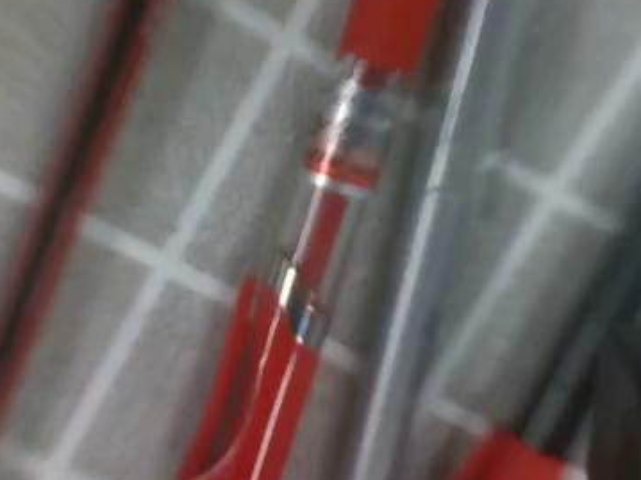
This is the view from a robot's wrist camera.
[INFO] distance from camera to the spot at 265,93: 182 millimeters
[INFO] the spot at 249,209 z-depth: 187 millimeters
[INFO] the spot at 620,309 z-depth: 192 millimeters
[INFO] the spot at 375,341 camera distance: 197 millimeters
